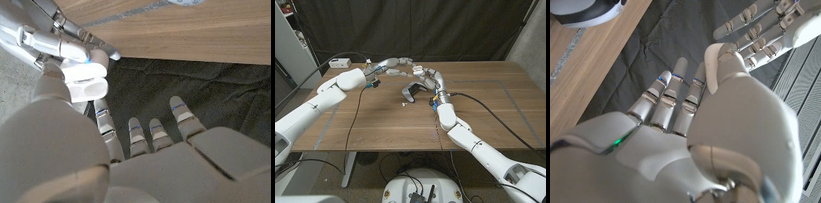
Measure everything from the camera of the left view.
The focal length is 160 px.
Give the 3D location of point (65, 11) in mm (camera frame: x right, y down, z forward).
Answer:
(-239, -280, 562)

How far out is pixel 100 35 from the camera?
65.9 centimetres

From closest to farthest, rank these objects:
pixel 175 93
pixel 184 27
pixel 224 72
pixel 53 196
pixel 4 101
pixel 53 196
pixel 184 27
pixel 224 72
pixel 175 93
pixel 4 101

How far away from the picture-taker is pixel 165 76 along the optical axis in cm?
64.1

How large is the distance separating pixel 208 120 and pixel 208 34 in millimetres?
226

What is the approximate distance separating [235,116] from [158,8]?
32.7 cm

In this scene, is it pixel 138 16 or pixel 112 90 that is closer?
pixel 138 16

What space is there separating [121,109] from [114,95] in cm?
9.2

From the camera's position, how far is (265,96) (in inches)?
17.40

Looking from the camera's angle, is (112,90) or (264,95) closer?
(264,95)

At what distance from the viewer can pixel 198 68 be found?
567 millimetres

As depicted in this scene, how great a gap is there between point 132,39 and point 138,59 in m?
0.17

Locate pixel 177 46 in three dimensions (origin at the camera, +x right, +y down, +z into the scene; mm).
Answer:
(123, -150, 517)

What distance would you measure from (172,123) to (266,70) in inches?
10.87

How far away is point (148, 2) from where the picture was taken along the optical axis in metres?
0.38

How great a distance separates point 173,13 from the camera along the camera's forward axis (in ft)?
1.26

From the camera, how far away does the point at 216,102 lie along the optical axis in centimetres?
51.1

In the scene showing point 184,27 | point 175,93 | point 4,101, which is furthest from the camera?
point 4,101

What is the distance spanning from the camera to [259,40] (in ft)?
1.22

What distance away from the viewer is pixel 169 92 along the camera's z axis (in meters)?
0.62

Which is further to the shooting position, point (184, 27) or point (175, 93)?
point (175, 93)

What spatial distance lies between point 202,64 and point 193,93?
88 mm

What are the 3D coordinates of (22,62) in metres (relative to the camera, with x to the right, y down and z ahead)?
(-0.511, -0.163, 0.708)
